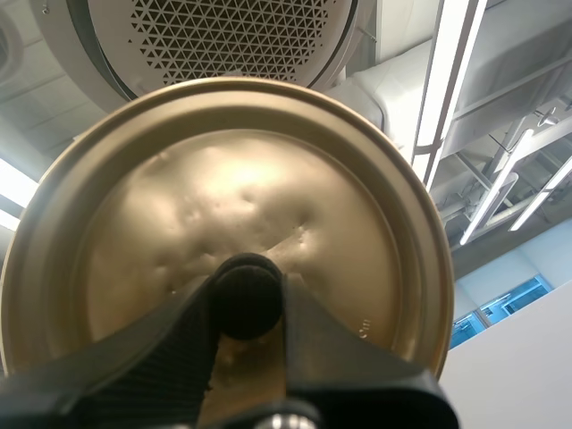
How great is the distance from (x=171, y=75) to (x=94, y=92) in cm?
18.4

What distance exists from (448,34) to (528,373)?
1.793 metres

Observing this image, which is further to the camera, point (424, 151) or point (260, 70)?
point (424, 151)

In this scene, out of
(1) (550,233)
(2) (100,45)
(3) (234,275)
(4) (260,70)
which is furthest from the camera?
(1) (550,233)

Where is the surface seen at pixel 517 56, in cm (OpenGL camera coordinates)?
(168.2, 117.0, -256.4)

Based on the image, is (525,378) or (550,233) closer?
(525,378)

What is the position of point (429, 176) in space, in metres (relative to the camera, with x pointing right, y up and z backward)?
(1.271, 0.343, -3.216)

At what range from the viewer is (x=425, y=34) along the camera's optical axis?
2.319 m

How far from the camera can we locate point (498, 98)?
2908 millimetres

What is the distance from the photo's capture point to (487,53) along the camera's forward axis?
2.384m

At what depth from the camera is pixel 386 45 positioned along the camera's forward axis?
2.240 metres

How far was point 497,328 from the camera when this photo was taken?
1.400 feet

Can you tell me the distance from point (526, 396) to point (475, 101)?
9.704ft

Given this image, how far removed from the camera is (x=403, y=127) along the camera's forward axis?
2571mm

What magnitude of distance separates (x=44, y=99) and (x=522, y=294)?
20.651ft

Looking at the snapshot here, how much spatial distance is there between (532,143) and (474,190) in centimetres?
141.3

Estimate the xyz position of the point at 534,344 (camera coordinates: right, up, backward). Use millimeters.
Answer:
(289, -156, -410)

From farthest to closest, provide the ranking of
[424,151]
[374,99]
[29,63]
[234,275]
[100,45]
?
[424,151] > [374,99] > [29,63] > [100,45] > [234,275]

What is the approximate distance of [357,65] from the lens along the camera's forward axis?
233.9 cm

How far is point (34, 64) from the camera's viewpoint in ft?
4.764

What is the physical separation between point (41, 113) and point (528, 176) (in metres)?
5.950

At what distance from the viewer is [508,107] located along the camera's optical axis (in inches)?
122.29

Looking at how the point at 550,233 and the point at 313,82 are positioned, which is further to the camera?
the point at 550,233
